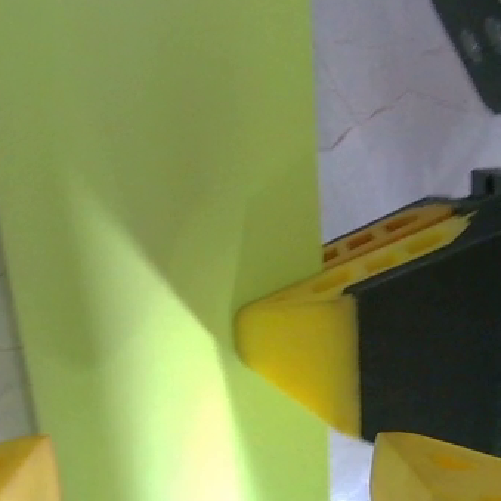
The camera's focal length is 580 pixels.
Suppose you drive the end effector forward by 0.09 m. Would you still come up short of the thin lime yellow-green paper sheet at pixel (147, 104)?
no
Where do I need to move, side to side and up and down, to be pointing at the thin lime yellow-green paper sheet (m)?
left: 0.014 m / up: 0.044 m
